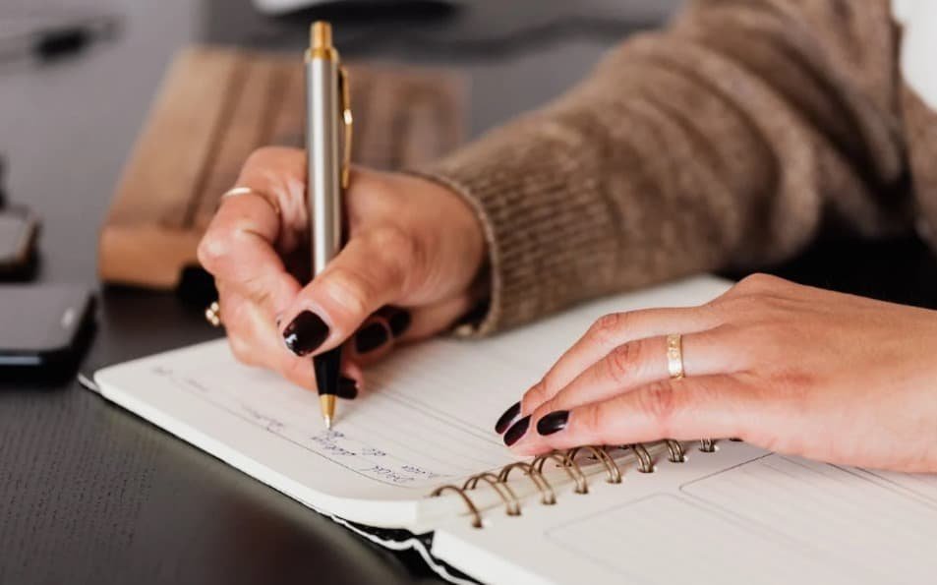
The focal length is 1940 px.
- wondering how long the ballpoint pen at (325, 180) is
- I make the ballpoint pen at (325, 180) about 0.127 metres.
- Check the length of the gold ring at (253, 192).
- I'd put the gold ring at (253, 192) at 0.017 metres.
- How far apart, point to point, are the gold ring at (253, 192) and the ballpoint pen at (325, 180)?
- 0.026 metres
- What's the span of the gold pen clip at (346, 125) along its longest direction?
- 0.038 metres, roughly.
